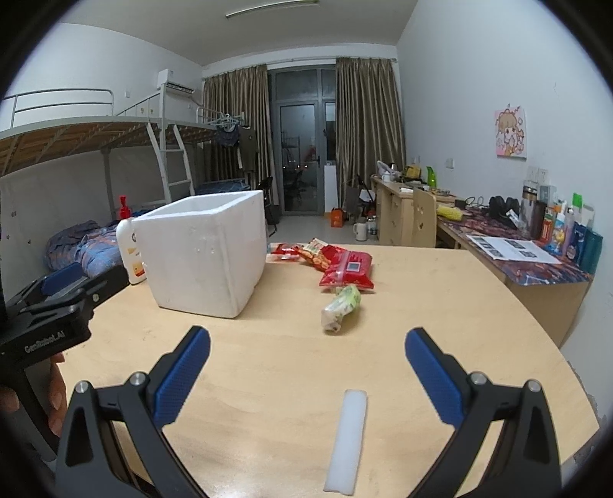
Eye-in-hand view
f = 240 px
Q1. Camera distance of pixel 270,204? Tell me briefly.
A1. Maybe 11.1 feet.

Q2. Quick one: depth of pixel 154,289? Tell me briefly.
A2. It's roughly 1.1 feet from the lens.

Q3. Camera distance of pixel 367,185? Tell me briefly.
A3. Looks like 11.2 feet.

Q4. What's the camera's distance to pixel 490,263? Tell me briefly.
A4. 1.6 feet or so.

